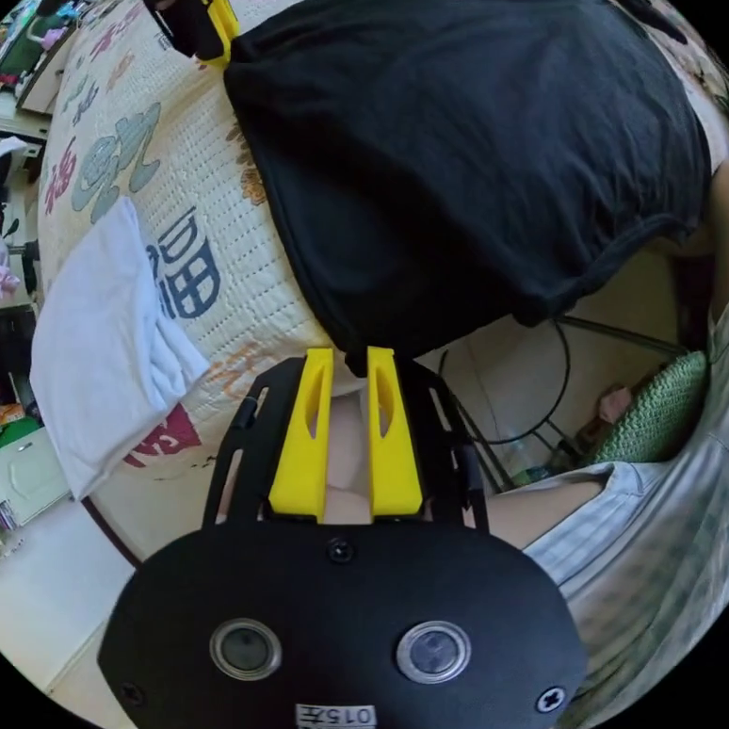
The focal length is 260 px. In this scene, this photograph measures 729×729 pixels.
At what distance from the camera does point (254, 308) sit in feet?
0.579

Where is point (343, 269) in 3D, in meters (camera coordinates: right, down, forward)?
(-0.014, -0.064, 0.172)

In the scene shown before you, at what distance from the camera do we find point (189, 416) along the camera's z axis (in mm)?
196

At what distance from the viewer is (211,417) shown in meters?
0.200

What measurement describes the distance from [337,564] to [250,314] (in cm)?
17.1

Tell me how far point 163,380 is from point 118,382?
54 mm

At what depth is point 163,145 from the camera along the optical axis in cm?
15.6

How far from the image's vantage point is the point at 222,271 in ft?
0.572

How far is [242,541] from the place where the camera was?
0.157 feet

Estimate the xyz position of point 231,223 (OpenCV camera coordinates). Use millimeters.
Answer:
(-101, -106, 168)

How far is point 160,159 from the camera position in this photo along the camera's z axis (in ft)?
0.522

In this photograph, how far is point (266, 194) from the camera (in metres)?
0.158

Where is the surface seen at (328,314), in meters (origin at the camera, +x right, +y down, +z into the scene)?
(-0.024, -0.033, 0.173)

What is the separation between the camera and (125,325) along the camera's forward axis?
16.1cm

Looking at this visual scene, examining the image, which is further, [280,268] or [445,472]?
[280,268]

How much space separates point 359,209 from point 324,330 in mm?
87

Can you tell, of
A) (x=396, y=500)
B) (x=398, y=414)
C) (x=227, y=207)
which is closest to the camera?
(x=396, y=500)

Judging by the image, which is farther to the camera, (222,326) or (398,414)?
(222,326)

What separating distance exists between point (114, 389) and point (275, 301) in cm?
16.7

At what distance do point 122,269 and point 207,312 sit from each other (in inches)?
3.88

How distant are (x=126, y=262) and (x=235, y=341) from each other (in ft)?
0.430

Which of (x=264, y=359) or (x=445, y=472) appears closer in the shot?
(x=445, y=472)

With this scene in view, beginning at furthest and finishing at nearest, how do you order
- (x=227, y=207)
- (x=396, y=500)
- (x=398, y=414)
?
(x=227, y=207), (x=398, y=414), (x=396, y=500)
